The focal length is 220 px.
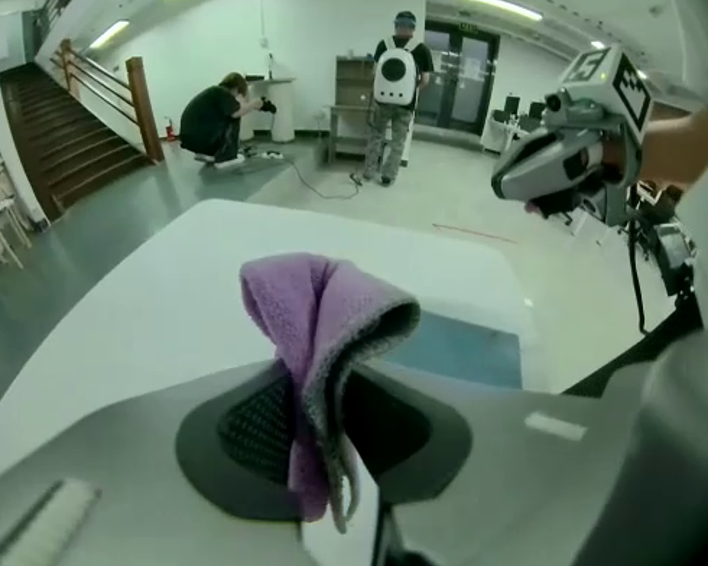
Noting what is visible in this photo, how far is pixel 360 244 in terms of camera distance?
347mm

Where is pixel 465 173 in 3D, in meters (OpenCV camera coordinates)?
(1.520, -1.366, 2.538)

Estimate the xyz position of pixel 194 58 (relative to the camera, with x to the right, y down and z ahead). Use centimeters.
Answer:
(-217.8, -316.3, 154.5)

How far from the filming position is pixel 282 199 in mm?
1597

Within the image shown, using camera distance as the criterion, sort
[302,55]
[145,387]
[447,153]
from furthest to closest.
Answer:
[447,153] > [302,55] > [145,387]

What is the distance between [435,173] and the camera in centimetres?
242.1

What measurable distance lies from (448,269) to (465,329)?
107 millimetres

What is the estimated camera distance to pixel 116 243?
0.792 metres

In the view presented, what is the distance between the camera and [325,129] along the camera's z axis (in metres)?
2.330

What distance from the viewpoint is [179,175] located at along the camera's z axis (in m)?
1.403

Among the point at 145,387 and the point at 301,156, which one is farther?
the point at 301,156

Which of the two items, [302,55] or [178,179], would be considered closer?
[178,179]

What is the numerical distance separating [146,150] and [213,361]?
10.018 feet

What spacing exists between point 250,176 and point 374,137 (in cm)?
121.0

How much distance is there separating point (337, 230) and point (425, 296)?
181 millimetres

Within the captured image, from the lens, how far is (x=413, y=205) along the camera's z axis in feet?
5.955

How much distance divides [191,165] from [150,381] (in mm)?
2345

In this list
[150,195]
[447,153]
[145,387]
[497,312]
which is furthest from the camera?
[447,153]

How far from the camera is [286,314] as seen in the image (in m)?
0.086

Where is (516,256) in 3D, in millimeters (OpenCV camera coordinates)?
(1212, -156, 1466)

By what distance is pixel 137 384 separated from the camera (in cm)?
15.7

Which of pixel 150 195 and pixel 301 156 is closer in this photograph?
pixel 150 195

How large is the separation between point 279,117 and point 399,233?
8.647 feet
